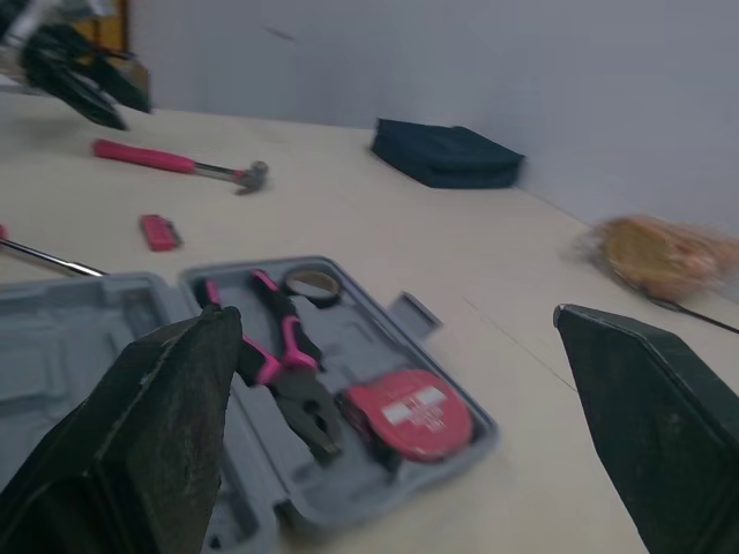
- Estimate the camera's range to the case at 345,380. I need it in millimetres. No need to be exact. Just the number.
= 256
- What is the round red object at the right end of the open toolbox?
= It is a tape measure.
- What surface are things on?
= A pale, cream-coloured tabletop
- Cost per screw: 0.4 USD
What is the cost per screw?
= The cost per screw is 0.4 USD.
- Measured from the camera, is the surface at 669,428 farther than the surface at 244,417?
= Nope
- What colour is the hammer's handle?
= The hammer's handle is pink.
